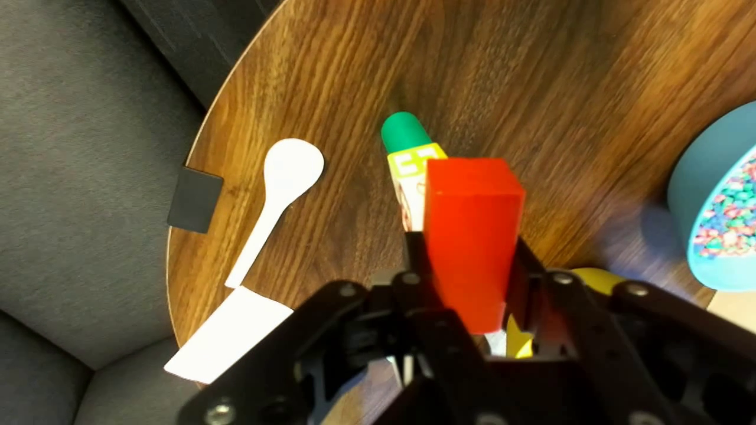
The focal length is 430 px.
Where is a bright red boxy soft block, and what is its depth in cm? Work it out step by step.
Position in the image: (475, 230)
Edges: (425, 243), (515, 248)
Size in the image = √((515 − 425)² + (248 − 243)²) = 90 px
Actual size ≈ 3.1 cm
Distance = focal length × actual size / size in the image = 430 × 3.1 / 90 = 14.8 cm
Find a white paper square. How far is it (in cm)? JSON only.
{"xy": [229, 336], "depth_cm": 38.3}
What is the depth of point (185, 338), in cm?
37.7
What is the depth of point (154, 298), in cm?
113.1
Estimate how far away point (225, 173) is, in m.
0.298
